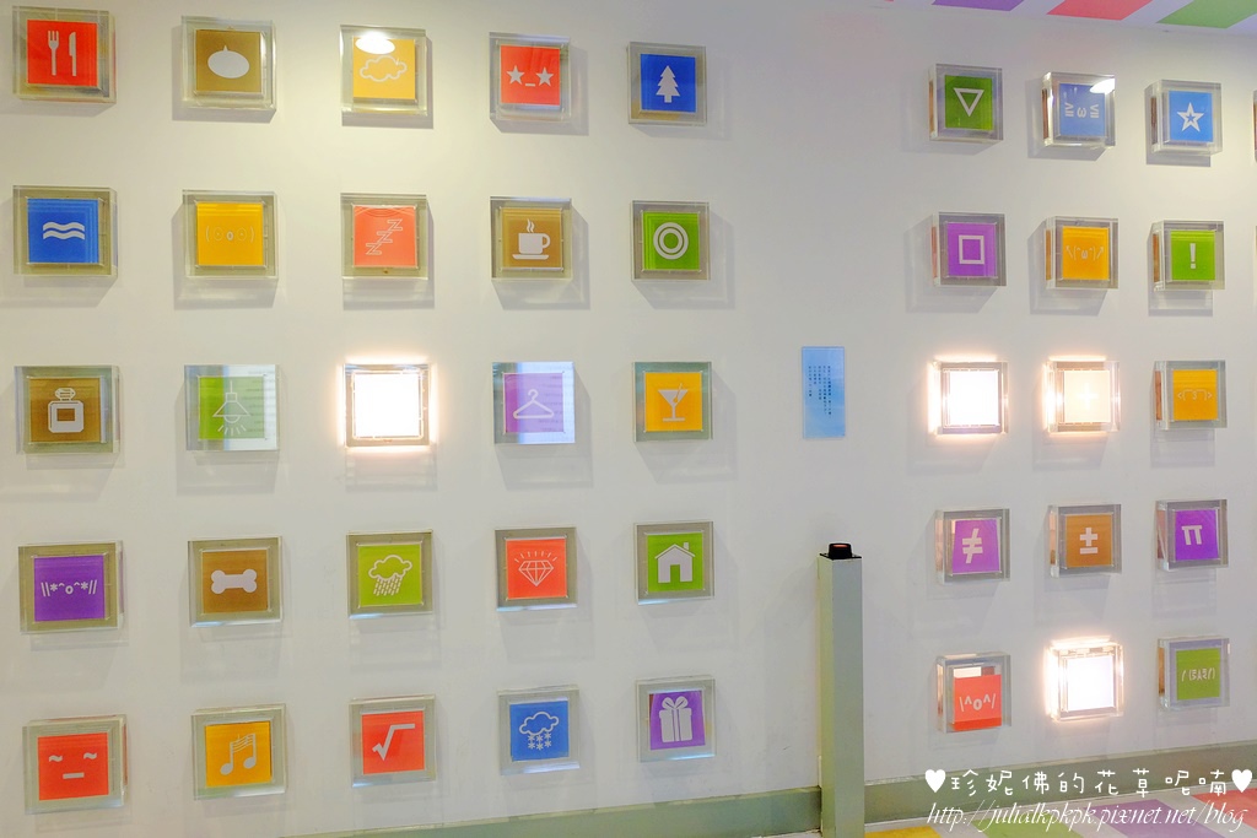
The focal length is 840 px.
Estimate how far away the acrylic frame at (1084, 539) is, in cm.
252.0
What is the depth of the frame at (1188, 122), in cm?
293.7
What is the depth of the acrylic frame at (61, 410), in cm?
227.6
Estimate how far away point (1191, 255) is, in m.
2.921
